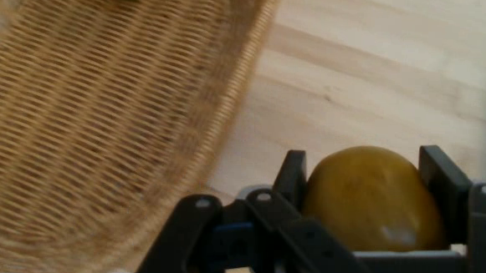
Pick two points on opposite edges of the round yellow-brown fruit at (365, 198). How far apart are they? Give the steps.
True size ≈ 4.0 cm
Endpoints: (304, 198), (432, 198)
Size in pixels = 432 - 304 = 128 px
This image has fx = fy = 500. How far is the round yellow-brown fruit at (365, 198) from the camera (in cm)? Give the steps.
Distance = focal length × true size / size in pixels = 500 × 4.0 / 128 = 15.6 cm
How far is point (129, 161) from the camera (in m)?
0.355
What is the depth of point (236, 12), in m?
0.397
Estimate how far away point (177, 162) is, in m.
0.353
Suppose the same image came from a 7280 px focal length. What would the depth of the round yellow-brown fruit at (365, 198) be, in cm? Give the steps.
Distance = focal length × true size / size in pixels = 7280 × 4.0 / 128 = 227.5 cm
